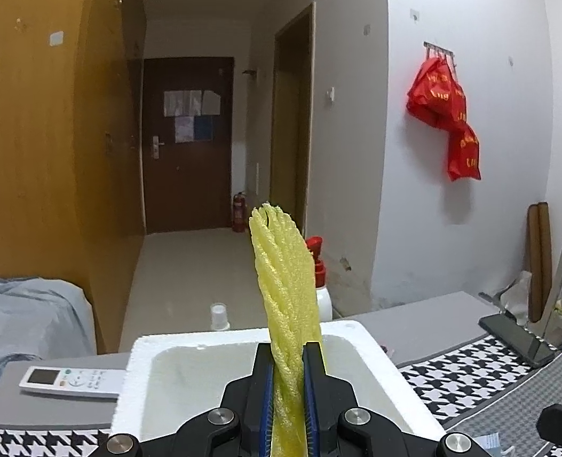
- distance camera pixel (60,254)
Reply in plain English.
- The depth of pixel (60,254) is 3.7 ft.
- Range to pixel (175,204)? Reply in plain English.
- The depth of pixel (175,204) is 12.1 ft.
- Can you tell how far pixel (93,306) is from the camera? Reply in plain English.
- From the lens, pixel (93,306) is about 4.0 ft away.
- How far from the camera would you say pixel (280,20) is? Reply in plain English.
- Pixel (280,20) sits 8.1 ft from the camera.
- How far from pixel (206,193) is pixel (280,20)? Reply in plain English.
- The estimated distance from pixel (206,193) to pixel (280,20) is 6.9 ft.
